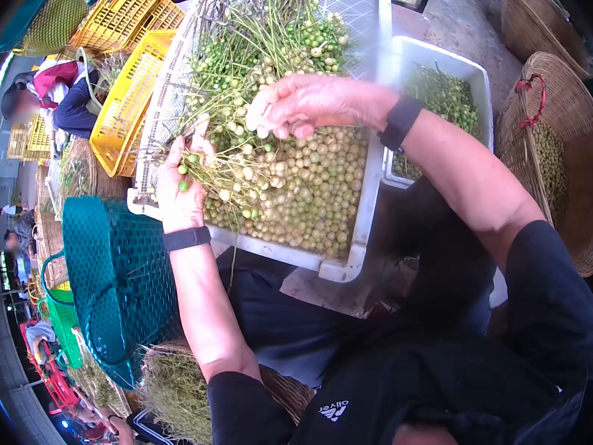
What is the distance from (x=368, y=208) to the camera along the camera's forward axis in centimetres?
32.9

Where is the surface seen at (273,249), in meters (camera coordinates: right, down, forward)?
(-0.040, 0.046, 0.387)

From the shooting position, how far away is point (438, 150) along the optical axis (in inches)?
7.04

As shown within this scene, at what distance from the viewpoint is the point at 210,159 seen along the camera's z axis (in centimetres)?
27.8

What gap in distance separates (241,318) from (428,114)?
359 mm

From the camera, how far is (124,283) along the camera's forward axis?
1.429ft

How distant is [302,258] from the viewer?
37.2cm

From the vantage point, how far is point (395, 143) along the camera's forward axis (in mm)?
214

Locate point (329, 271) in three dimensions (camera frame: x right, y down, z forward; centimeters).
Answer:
(5.0, 7.3, 33.7)

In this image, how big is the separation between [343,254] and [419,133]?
233mm

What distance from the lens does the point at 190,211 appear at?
10.48 inches

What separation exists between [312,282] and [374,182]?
0.481m

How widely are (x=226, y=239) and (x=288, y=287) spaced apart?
15.72 inches

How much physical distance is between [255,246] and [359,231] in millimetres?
180

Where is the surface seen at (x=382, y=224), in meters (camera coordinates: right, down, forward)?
(0.256, 0.007, 0.652)

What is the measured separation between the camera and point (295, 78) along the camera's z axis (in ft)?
0.687

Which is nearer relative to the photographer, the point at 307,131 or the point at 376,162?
the point at 307,131

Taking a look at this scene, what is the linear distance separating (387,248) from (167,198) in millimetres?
607

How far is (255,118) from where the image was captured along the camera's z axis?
0.822ft
